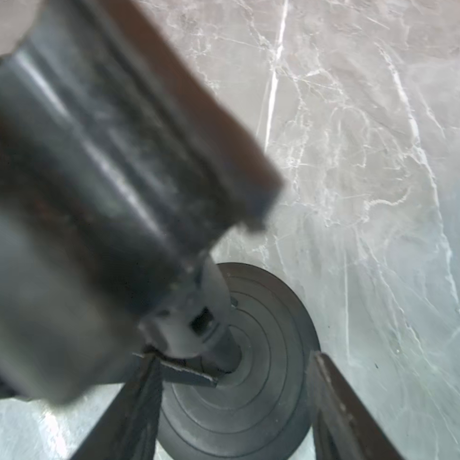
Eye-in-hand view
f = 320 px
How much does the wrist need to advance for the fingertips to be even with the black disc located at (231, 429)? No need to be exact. 4 centimetres
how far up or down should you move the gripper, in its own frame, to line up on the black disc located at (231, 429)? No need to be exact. down: 10 centimetres
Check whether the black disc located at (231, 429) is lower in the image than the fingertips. yes
